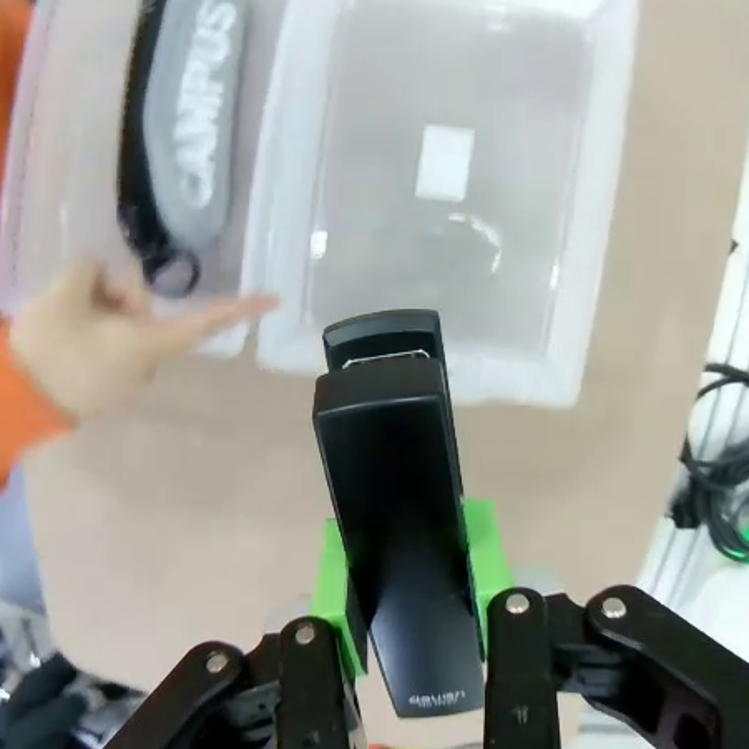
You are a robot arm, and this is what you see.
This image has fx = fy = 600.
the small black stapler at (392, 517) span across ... 1 inch
